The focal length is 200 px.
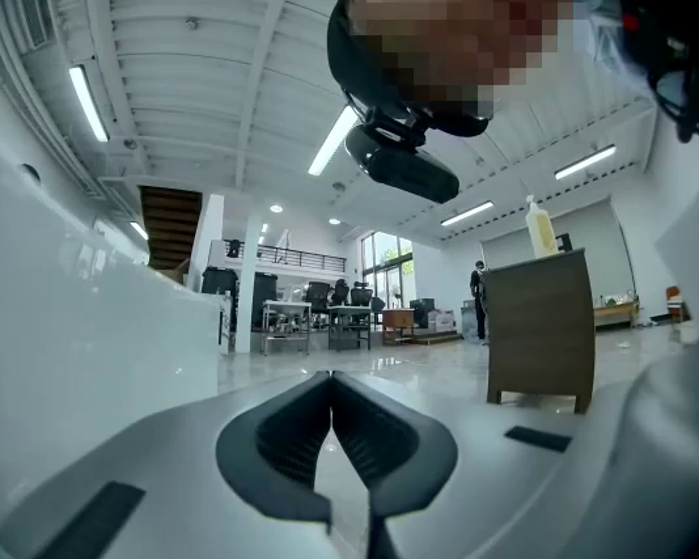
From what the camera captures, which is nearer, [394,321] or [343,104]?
[343,104]

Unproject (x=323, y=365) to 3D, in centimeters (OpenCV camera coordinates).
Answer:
(-29.7, 105.9, 230.2)

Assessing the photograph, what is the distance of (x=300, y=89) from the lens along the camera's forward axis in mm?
1647

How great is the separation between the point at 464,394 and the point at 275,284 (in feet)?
10.39

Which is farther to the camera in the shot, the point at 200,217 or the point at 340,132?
the point at 200,217

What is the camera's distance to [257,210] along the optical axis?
316.0cm

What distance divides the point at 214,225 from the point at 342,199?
113.32 inches

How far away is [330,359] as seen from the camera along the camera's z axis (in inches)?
106.12

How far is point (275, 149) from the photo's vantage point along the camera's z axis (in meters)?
2.51

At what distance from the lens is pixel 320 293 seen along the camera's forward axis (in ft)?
13.12

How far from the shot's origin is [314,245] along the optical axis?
256.06 inches

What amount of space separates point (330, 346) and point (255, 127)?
147.23 inches

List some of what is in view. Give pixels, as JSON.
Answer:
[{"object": "wooden cabinet", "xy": [539, 330]}]

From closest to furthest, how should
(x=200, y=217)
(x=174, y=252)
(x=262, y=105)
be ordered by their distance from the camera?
(x=262, y=105) < (x=200, y=217) < (x=174, y=252)

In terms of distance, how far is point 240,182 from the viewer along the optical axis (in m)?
2.86

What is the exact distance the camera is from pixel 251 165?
9.046 feet

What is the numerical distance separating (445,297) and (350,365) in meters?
4.18

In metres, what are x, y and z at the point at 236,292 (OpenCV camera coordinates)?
(-1.897, 0.233, 3.015)
